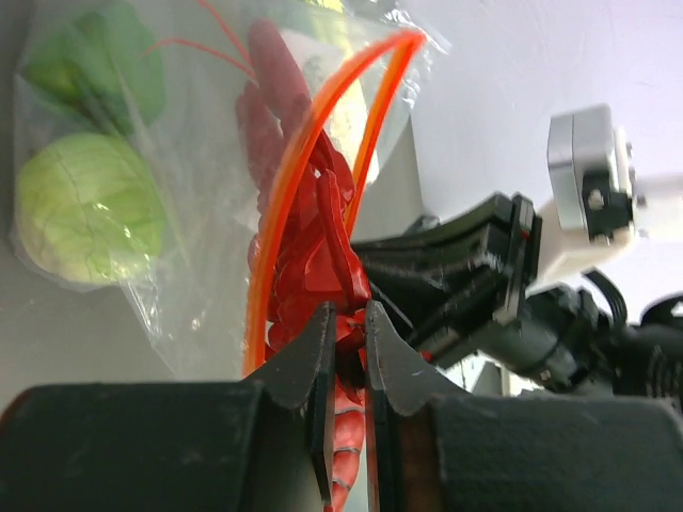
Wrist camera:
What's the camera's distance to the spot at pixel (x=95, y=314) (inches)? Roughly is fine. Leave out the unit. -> 13
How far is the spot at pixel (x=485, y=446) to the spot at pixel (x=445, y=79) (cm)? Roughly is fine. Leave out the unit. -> 79
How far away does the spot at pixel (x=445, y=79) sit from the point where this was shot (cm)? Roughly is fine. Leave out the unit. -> 73
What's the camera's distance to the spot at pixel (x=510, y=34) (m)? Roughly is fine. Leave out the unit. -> 0.65
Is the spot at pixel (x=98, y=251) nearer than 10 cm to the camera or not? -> No
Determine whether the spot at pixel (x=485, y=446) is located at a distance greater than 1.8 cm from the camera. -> Yes
